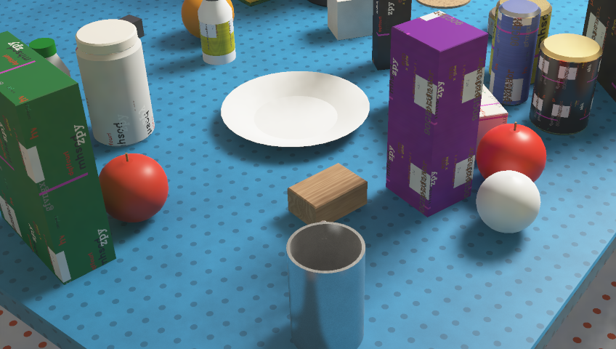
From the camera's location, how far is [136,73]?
0.982 m

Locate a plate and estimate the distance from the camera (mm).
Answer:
(295, 109), 1087 mm

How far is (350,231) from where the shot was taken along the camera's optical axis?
71.5cm

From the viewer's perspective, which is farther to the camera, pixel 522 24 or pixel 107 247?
pixel 522 24

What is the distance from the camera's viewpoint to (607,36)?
1092 mm

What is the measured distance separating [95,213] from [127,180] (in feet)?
0.207

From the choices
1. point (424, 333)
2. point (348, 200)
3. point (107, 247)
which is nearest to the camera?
point (424, 333)

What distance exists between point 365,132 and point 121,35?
328 millimetres

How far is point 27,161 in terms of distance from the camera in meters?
0.736

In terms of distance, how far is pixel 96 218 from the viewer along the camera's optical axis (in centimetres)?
81.0

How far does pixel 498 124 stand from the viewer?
961 mm

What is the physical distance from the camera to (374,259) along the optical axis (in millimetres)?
839

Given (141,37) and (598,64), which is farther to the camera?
(141,37)

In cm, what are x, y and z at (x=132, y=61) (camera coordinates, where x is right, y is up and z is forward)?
(-21.2, 13.6, 97.0)

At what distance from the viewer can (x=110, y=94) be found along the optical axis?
3.209 ft

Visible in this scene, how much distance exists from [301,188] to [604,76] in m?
0.496

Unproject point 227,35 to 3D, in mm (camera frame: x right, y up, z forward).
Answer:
(-120, 204, 1187)

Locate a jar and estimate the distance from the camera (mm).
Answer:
[115, 82], 970 mm

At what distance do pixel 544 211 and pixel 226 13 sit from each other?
0.545 meters
